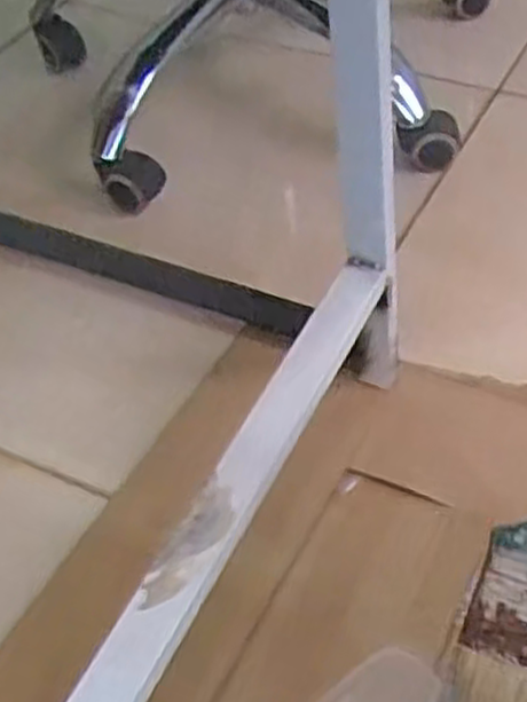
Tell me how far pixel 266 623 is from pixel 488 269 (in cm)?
35.9

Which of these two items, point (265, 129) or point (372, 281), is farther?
point (265, 129)

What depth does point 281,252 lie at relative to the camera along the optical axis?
84.4cm

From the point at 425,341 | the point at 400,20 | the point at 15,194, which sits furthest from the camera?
the point at 400,20

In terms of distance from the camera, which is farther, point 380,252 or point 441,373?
point 441,373

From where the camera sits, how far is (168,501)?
65.3 centimetres

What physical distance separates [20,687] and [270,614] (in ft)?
0.529

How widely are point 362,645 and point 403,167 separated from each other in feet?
1.557

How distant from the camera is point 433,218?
79.6 cm

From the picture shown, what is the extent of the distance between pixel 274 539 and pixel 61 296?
1.081ft

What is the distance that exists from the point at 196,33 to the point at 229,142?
150mm

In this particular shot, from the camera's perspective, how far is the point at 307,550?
0.617 metres

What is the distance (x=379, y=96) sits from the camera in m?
0.519

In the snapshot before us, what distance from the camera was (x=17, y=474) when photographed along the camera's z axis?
68.8cm

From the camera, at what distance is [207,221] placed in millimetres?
871

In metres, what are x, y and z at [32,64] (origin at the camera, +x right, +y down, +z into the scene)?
(-0.278, -0.350, 1.120)

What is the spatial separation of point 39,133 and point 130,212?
0.880ft

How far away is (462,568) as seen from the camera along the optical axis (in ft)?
1.915

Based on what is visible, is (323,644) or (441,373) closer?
(323,644)

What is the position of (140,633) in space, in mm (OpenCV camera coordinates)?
(-60, 141, 454)

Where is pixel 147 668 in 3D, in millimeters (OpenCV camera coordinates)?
(-56, 156, 448)

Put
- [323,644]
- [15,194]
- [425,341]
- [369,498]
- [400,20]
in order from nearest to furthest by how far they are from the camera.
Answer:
1. [323,644]
2. [369,498]
3. [425,341]
4. [15,194]
5. [400,20]

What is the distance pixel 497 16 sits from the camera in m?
1.011
